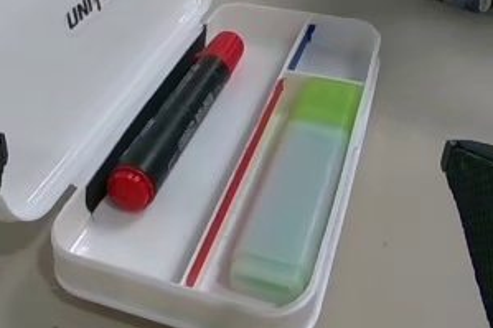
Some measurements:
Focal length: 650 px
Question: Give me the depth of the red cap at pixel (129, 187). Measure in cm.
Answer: Roughly 21.9 cm.

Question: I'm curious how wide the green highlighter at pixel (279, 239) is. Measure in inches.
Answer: Roughly 1.0 in.

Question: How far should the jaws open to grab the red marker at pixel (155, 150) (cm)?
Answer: Roughly 1.6 cm.

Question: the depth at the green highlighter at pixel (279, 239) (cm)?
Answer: Roughly 20.3 cm.

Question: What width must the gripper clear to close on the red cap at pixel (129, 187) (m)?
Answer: Roughly 0.015 m.

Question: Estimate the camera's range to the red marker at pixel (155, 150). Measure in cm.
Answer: Roughly 22.9 cm.

